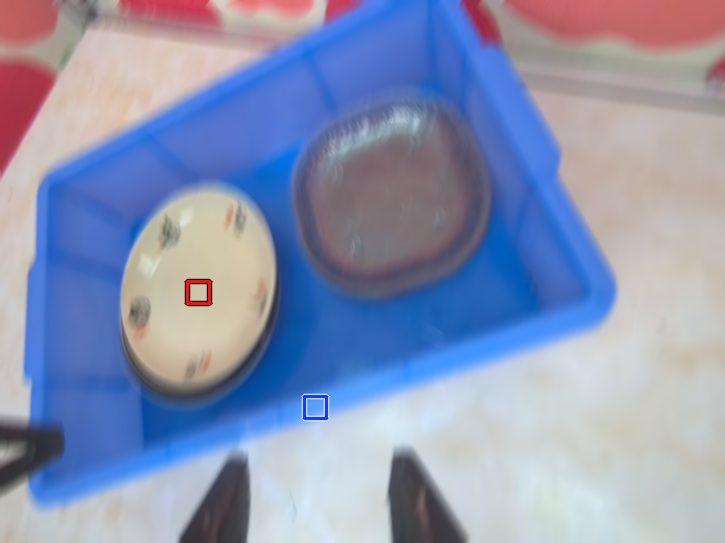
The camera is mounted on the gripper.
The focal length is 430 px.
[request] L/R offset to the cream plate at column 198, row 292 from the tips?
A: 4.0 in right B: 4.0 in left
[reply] B
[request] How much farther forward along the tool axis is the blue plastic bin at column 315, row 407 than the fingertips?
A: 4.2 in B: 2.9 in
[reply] A
